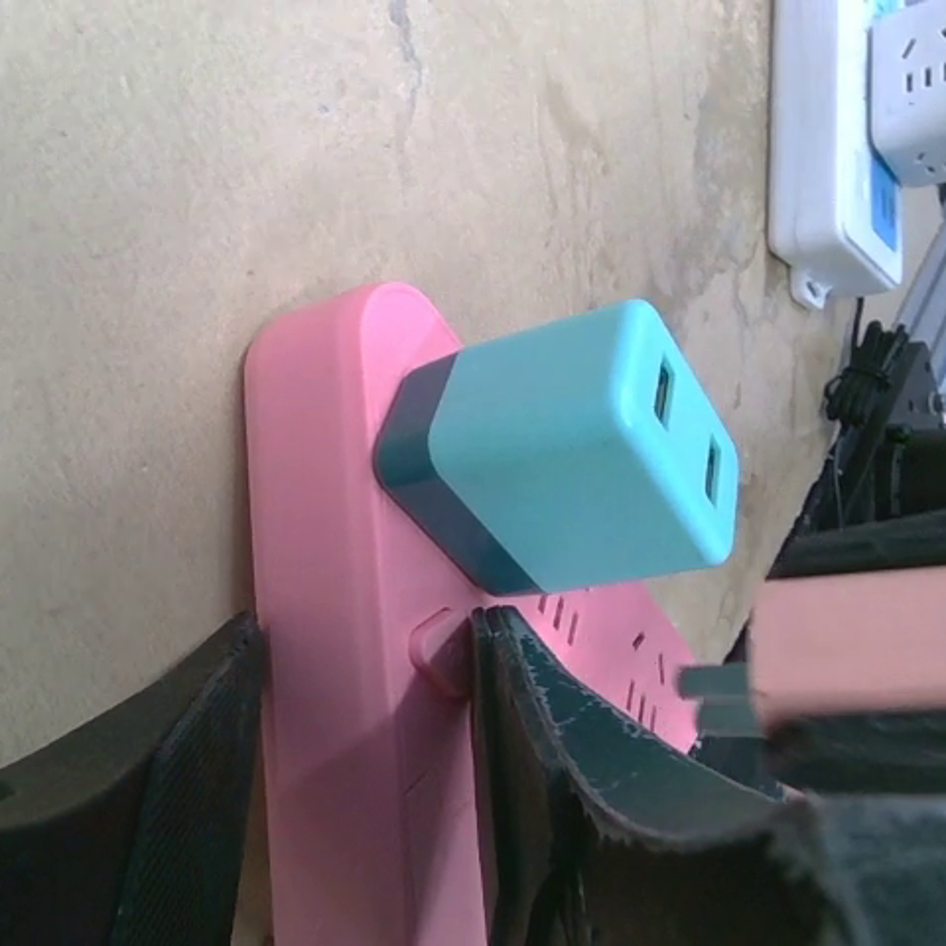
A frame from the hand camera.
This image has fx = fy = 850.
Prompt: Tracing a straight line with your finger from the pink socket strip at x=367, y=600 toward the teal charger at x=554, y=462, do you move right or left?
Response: right

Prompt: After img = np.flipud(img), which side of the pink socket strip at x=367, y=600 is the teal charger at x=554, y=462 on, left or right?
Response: right

